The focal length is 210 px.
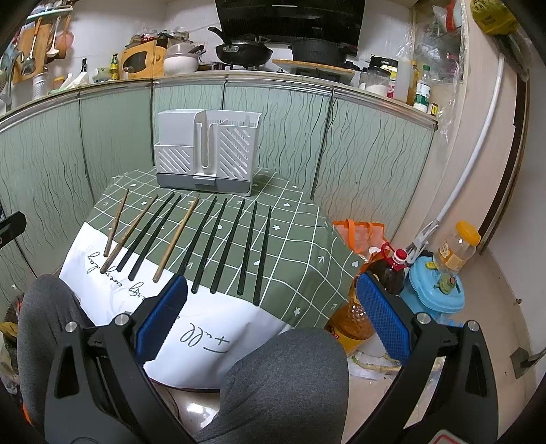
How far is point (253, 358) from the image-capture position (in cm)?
20.1

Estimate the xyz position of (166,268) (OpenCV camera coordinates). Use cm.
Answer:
(-15.7, 7.6, 28.1)

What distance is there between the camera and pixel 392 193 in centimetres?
78.0

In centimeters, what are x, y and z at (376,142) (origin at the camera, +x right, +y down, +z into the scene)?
(40.9, -29.1, 70.3)

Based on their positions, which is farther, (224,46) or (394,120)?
(224,46)

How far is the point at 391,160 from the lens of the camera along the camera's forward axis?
0.716 m

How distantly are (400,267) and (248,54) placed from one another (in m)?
1.175

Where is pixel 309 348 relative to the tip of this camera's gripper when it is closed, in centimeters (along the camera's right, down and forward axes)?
(4.3, 11.3, 7.6)

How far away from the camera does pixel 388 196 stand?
2.606ft

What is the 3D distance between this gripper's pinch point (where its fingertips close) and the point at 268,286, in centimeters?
16.4

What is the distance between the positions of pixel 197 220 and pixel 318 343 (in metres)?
0.298

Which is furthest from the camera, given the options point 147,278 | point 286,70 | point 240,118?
point 286,70

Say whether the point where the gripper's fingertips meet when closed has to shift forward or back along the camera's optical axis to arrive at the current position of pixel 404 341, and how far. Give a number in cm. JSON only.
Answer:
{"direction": "back", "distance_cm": 7.3}

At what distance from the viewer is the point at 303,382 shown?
0.166 meters

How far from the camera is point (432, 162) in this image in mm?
613

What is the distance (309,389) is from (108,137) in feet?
3.597

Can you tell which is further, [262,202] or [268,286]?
[262,202]

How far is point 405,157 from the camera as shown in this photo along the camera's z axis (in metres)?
0.692

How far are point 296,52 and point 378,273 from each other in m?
1.070

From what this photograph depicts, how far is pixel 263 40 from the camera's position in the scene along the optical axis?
81.8cm

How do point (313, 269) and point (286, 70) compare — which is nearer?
point (313, 269)

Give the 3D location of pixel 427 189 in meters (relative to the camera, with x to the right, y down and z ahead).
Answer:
(0.606, -0.113, 0.644)

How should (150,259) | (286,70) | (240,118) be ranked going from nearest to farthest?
(150,259), (240,118), (286,70)

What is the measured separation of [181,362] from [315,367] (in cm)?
15.1

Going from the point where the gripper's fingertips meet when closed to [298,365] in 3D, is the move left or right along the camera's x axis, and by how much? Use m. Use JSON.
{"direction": "right", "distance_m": 0.029}

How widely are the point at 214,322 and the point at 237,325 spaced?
0.030 m

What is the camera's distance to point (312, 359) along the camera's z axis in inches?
7.49
